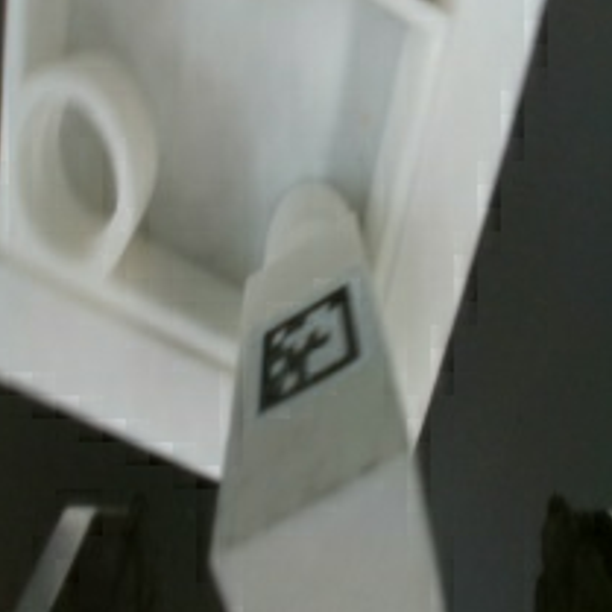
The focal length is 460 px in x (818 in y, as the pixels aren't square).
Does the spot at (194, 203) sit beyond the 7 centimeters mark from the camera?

Yes

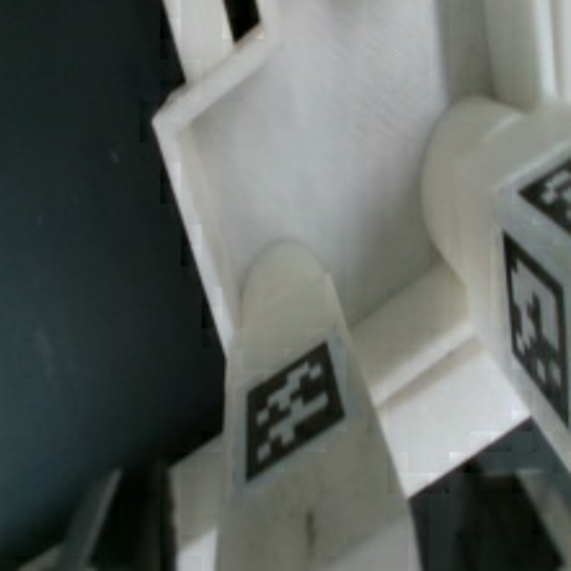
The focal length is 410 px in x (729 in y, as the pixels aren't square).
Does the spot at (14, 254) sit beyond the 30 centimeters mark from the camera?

No

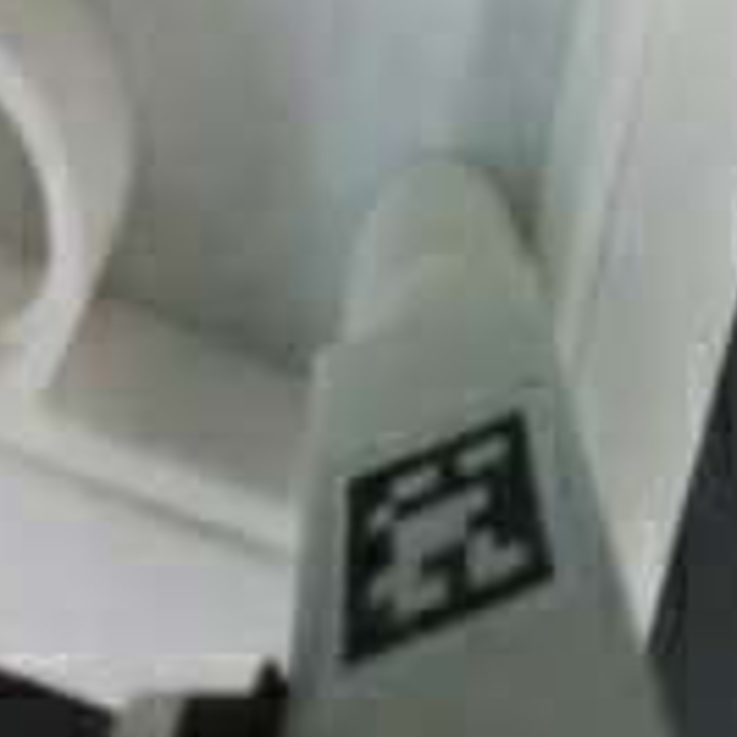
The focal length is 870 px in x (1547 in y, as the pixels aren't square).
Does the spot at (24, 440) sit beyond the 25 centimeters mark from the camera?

No

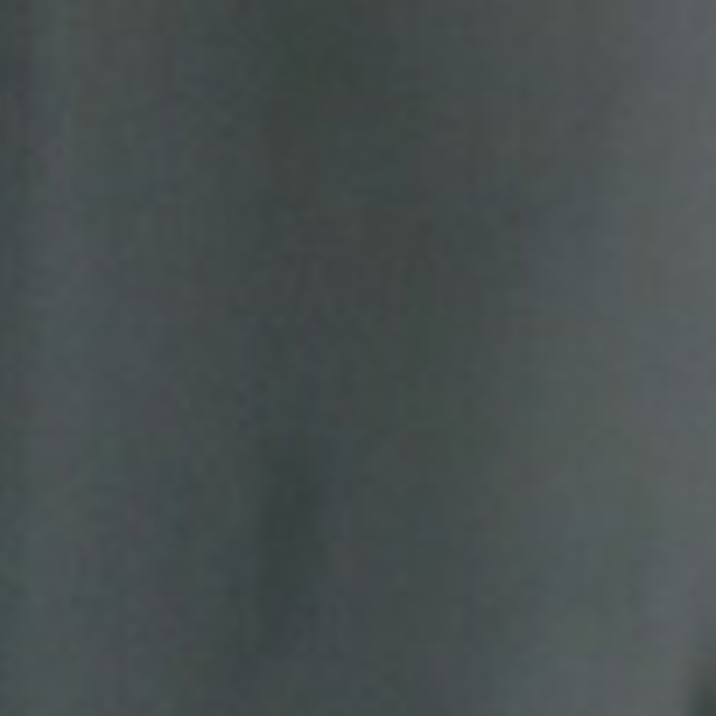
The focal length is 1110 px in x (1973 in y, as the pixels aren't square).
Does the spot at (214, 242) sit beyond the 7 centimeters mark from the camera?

Yes

